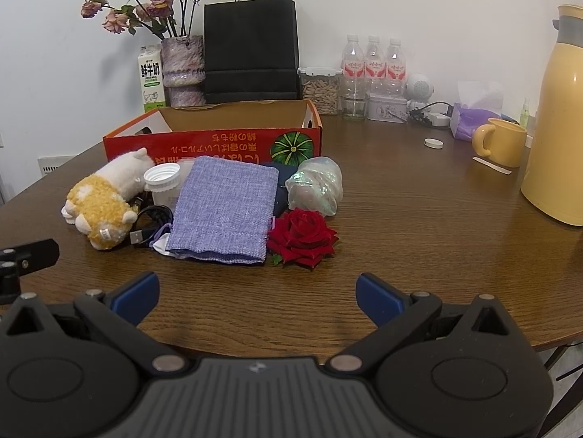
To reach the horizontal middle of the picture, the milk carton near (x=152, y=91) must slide right.
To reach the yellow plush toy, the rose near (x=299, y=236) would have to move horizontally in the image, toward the left.
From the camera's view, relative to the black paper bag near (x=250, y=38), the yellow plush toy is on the left.
